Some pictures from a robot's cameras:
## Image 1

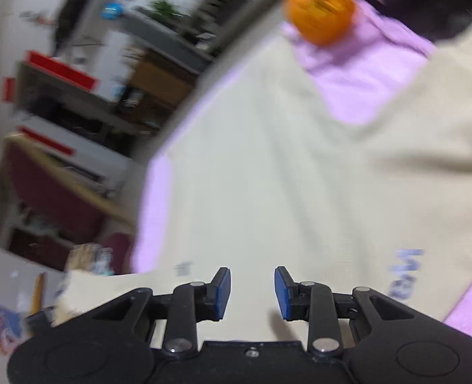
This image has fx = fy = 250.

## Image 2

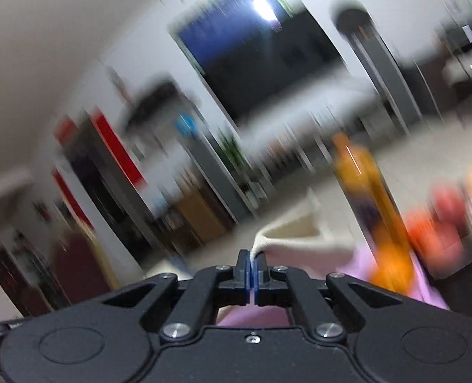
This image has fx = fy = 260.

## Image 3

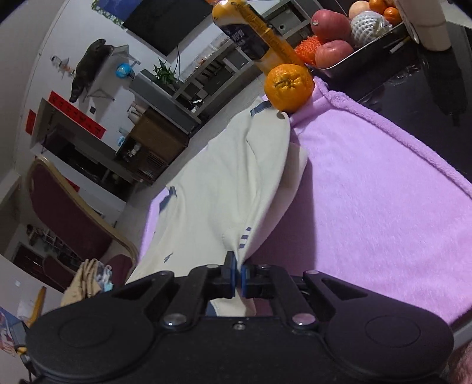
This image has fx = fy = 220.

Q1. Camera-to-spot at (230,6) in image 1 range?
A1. Approximately 174.4cm

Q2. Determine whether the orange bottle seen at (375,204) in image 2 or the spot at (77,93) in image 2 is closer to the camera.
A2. The orange bottle seen at (375,204) in image 2

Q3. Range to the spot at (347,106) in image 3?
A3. Approximately 28.7cm

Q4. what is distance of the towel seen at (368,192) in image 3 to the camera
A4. Approximately 20.8cm

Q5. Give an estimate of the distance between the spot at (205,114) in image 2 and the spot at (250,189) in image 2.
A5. Approximately 88.8cm

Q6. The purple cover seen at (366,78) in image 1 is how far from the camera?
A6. Approximately 24.1cm

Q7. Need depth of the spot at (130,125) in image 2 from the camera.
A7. Approximately 261.0cm

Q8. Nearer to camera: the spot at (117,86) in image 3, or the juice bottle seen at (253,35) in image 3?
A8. The juice bottle seen at (253,35) in image 3

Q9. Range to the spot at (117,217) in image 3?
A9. Approximately 350.1cm

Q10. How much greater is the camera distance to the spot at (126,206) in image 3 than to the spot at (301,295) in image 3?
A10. Approximately 332.7cm

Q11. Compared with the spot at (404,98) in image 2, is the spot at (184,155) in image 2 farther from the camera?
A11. Yes

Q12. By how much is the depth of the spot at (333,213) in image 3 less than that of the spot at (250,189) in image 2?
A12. 235.1cm

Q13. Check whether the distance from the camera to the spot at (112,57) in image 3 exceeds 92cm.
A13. Yes

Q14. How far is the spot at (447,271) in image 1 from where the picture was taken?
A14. Approximately 11.9cm

